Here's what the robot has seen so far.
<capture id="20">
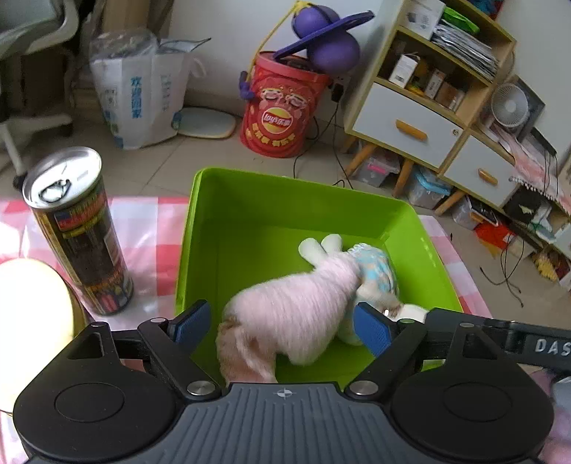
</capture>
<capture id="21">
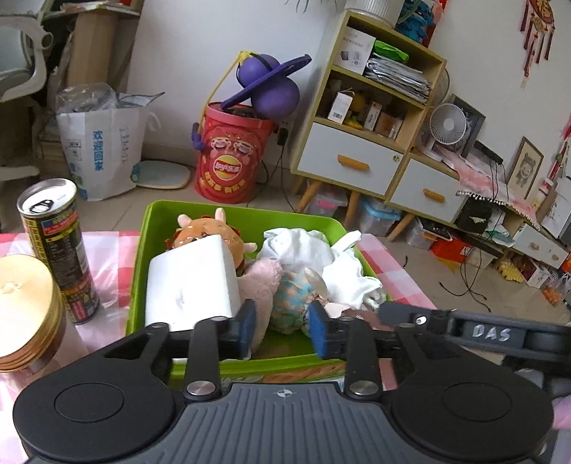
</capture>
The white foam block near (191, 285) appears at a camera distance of 18.5 cm.
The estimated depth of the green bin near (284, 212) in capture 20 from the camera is 29.5 cm.
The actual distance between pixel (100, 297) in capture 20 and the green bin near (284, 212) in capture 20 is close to 19.9 cm.
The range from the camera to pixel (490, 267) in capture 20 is 94.8 cm.
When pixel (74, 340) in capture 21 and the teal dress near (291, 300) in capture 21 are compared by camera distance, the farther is the teal dress near (291, 300) in capture 21.
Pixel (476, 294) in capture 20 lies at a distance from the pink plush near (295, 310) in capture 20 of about 32.7 cm.
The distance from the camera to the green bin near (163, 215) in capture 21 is 29.0 cm.
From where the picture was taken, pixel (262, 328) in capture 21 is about 22.4 cm away.
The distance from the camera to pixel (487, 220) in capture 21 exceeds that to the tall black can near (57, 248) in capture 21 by 89.8 cm.
